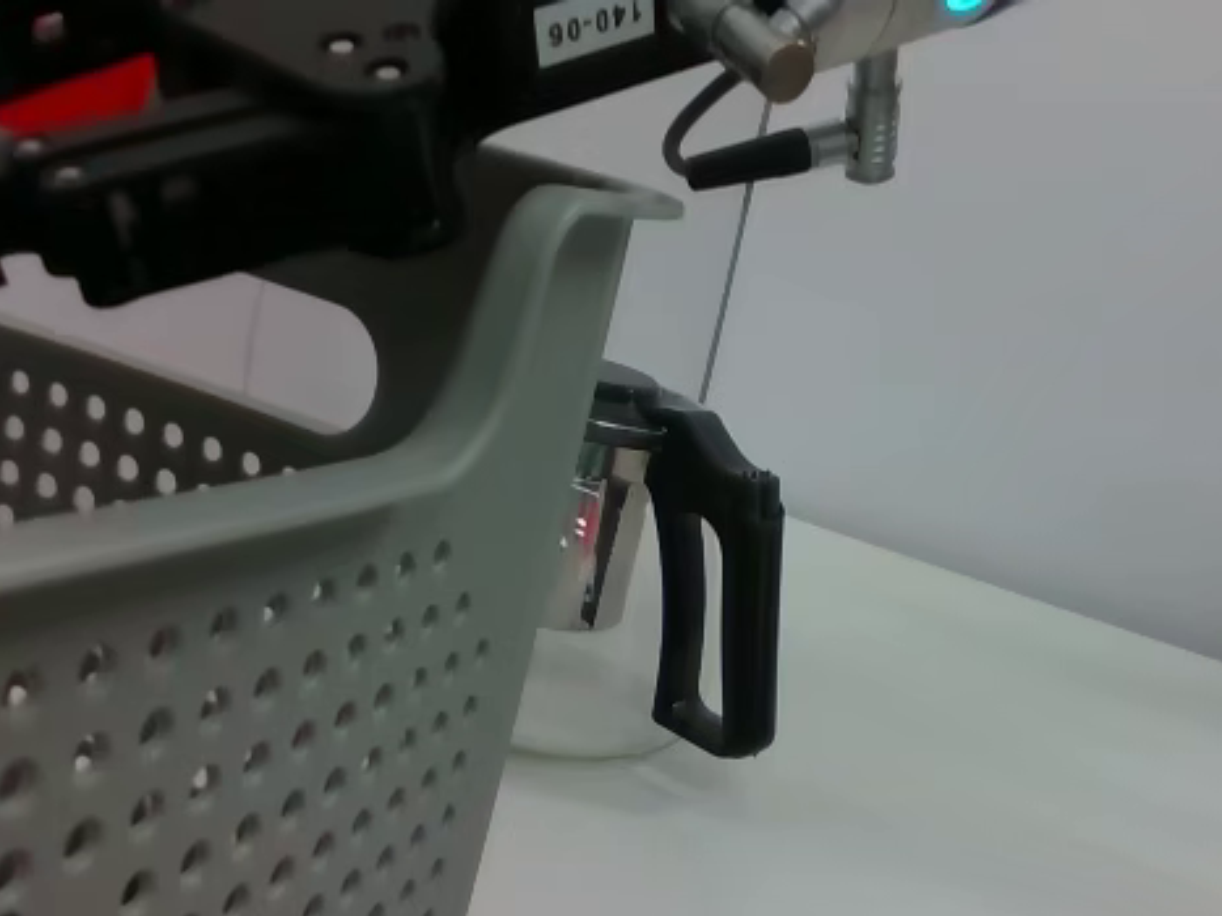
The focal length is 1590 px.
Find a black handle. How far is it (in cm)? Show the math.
Location: (699, 477)
Endpoints: (713, 413), (721, 753)
Span in the image = √((721 - 713)² + (753 - 413)²) = 340 px
True span ≈ 10.6 cm
Distance from the camera = focal length · true span / span in the image = 1590 · 10.6 / 340 = 49.6 cm
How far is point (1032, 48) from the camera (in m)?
0.814
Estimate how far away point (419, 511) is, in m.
0.224
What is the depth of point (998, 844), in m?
0.540
